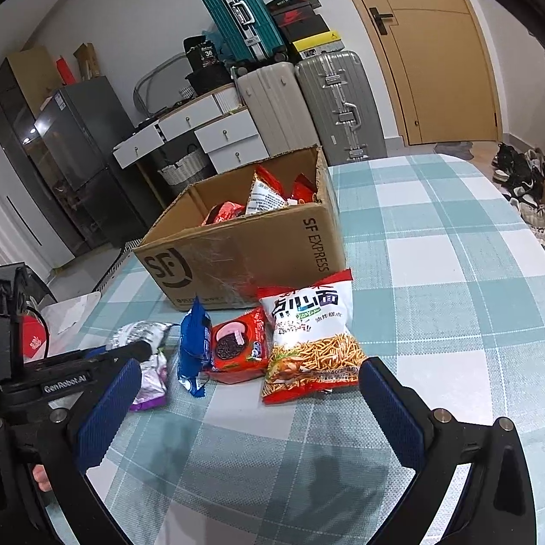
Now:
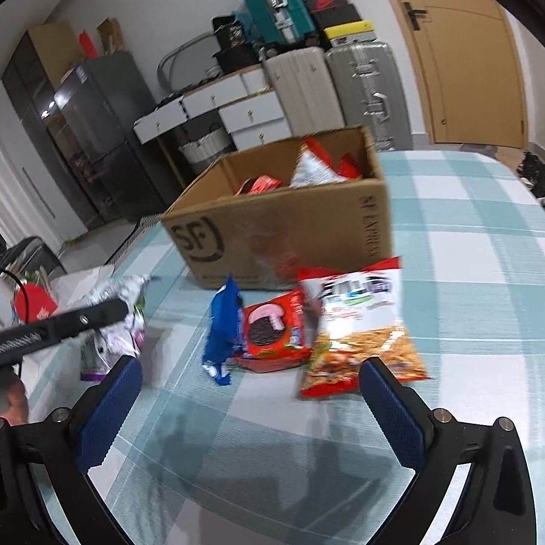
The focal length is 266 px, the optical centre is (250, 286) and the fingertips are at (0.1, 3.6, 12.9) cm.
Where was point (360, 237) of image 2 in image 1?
[309, 255]
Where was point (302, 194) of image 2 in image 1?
[251, 222]
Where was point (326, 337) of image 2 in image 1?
[280, 348]
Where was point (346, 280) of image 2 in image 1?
[296, 296]
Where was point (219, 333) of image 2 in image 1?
[187, 351]
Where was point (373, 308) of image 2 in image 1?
[321, 319]
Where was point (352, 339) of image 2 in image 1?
[302, 348]
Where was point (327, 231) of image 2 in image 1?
[277, 253]
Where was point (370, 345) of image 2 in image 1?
[319, 353]
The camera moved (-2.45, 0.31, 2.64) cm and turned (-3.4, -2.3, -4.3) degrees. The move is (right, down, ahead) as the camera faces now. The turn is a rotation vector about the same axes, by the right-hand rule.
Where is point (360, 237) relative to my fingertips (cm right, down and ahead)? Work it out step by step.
In image 1: (309, 255)
Lens distortion: too large to triangulate
Depth by eye: about 19.4 cm
Right of the camera: about 8.6 cm
Down from the camera: about -3.8 cm
Offset = (right, down, depth) - fingertips = (8.6, -3.8, 19.4) - (0.1, 3.6, 12.9) = (8.5, -7.4, 6.5) cm
Is that point where the fingertips would close? no
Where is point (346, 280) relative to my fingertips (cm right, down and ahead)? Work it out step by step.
In image 1: (296, 296)
Lens distortion: too large to triangulate
Depth by eye: about 19.0 cm
Right of the camera: about 7.2 cm
Down from the camera: about -0.4 cm
Offset = (right, down, depth) - fingertips = (7.2, -0.4, 19.0) - (0.1, 3.6, 12.9) = (7.1, -4.0, 6.1) cm
Is that point where the fingertips would close? no
